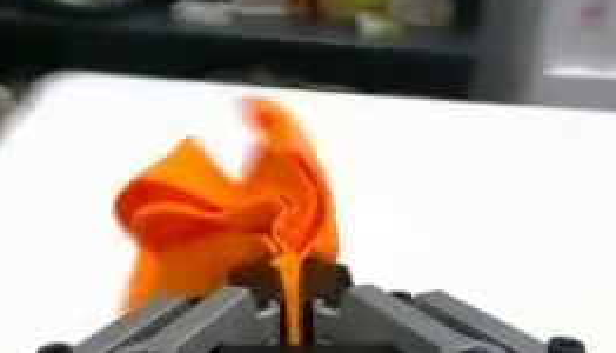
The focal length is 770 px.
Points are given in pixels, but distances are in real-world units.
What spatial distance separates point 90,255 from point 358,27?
1392 millimetres

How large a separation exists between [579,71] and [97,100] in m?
1.248

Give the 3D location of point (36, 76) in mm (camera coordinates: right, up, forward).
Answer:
(-746, 273, 2055)

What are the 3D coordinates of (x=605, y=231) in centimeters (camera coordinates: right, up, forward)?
(18.6, -3.3, 50.6)

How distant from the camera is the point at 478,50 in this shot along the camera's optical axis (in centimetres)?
171.2

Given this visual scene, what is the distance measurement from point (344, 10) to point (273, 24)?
0.615ft

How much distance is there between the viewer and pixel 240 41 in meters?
1.719

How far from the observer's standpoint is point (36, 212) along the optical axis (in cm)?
49.1

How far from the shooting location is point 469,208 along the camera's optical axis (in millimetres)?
522

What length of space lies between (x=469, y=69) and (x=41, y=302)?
165.0 cm

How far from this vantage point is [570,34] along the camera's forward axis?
1.597 meters

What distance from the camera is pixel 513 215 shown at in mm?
519

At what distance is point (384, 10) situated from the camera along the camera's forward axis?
6.010ft

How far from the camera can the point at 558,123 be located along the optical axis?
2.079 feet

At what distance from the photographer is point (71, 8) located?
5.760 ft

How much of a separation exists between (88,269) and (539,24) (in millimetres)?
1339

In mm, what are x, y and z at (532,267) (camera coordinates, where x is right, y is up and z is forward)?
(131, -52, 473)
